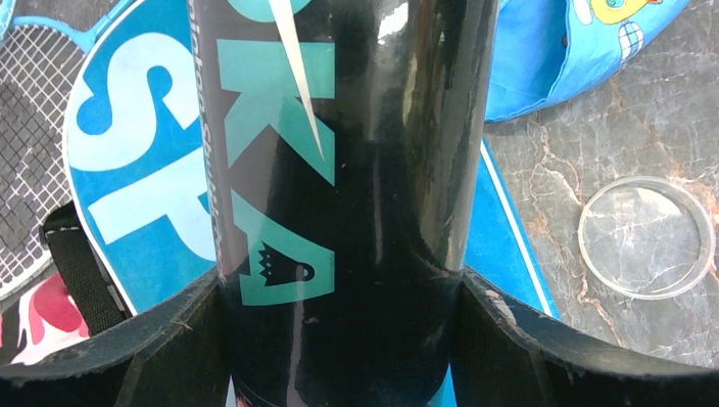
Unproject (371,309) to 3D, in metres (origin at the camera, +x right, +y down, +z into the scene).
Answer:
(0.002, 0.022, 0.092)

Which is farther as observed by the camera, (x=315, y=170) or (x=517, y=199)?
(x=517, y=199)

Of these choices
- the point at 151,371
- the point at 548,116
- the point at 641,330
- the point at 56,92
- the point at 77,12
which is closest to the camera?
the point at 151,371

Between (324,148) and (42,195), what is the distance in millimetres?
317

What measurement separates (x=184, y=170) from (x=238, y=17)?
0.718 feet

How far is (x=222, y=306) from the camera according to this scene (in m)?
0.111

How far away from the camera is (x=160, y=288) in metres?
0.248

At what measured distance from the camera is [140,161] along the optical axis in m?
0.270

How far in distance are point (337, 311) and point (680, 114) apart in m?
0.258

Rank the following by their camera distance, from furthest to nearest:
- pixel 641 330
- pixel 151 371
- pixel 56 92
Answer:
pixel 56 92
pixel 641 330
pixel 151 371

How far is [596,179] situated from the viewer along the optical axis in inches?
10.04

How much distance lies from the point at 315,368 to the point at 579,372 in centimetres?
5.7

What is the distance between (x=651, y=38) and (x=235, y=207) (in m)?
0.253

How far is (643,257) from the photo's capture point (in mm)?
243

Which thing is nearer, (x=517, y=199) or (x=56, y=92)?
(x=517, y=199)

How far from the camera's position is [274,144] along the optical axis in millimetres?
79

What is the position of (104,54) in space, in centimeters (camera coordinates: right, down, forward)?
(-17.0, -9.9, 28.9)

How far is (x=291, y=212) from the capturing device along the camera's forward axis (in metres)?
0.083

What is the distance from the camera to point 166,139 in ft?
0.906

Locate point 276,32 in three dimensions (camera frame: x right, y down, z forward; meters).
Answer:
(-0.013, -0.027, 0.071)

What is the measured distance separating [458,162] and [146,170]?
236 mm

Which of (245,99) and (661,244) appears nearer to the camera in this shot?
(245,99)

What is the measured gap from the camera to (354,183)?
0.080 m
